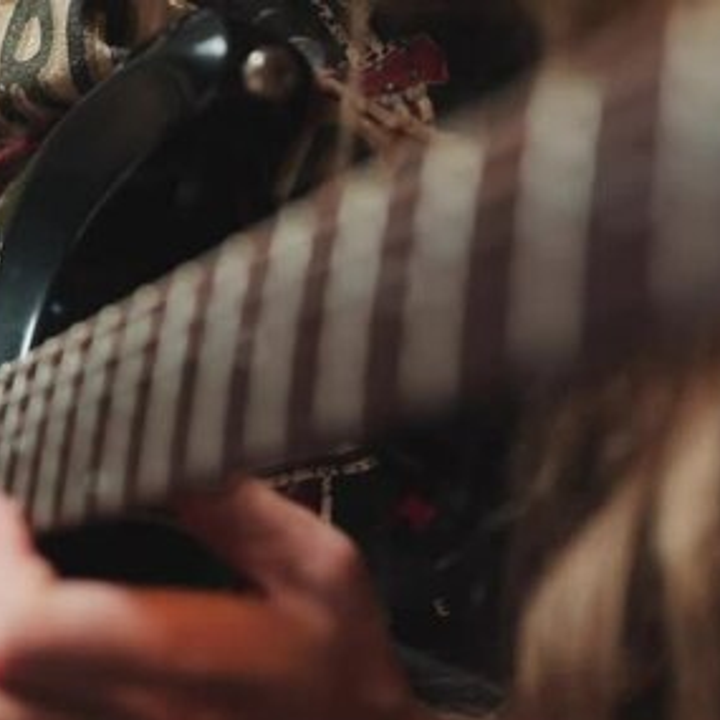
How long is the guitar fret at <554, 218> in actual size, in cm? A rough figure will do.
5 centimeters
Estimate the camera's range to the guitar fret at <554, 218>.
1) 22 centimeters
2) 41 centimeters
2)
